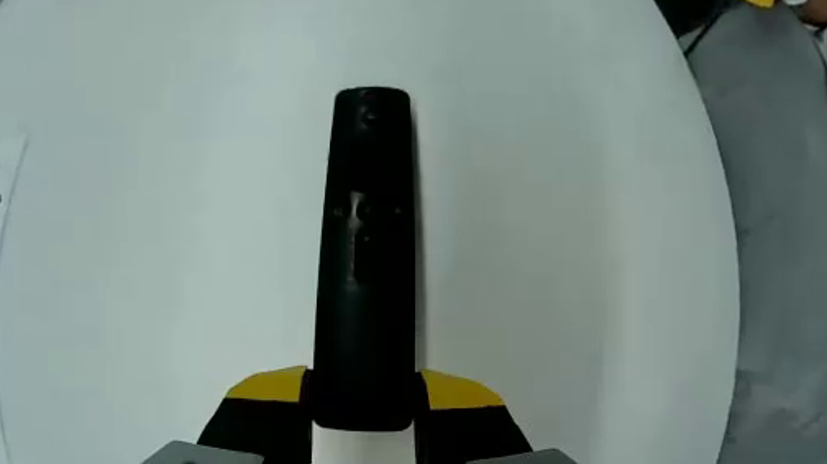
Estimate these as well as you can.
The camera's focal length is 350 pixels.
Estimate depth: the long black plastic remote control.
roughly 10.4 cm
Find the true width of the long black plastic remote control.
roughly 3.5 cm
